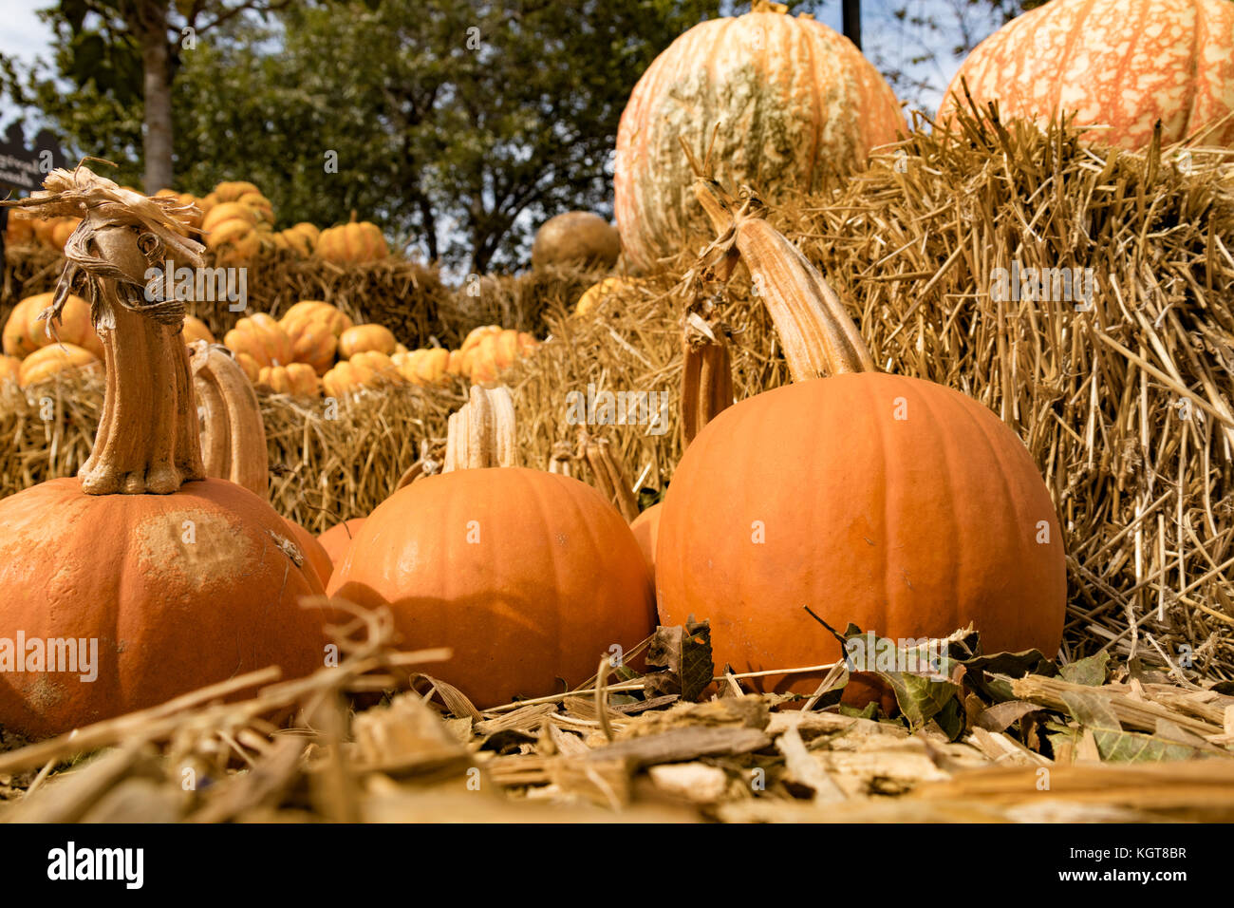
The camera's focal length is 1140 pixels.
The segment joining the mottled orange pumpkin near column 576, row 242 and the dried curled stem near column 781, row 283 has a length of 2.424 m.
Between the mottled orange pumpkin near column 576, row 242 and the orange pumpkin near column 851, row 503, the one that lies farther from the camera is the mottled orange pumpkin.
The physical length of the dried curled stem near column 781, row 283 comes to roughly 0.211 m.
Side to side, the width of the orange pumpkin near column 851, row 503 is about 0.272 m.
